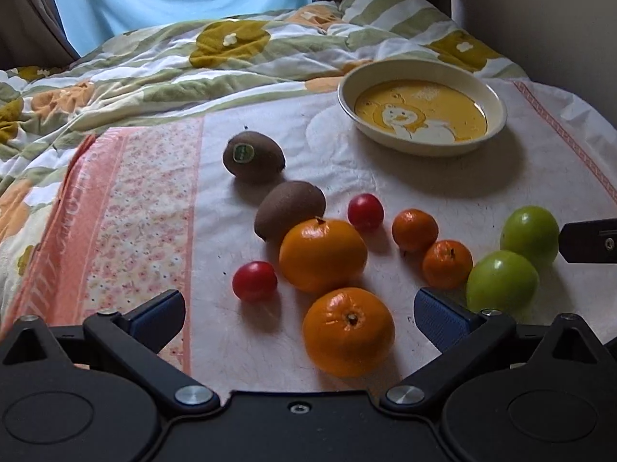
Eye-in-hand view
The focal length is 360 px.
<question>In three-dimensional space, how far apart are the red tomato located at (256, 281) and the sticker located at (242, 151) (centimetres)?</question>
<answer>13.5 centimeters.</answer>
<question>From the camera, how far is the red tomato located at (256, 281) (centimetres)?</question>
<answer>25.3 centimeters.</answer>
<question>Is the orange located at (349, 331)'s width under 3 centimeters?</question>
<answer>No.</answer>
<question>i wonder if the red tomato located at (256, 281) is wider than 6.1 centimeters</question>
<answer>No.</answer>
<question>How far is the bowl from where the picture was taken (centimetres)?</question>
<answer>31.5 centimeters.</answer>
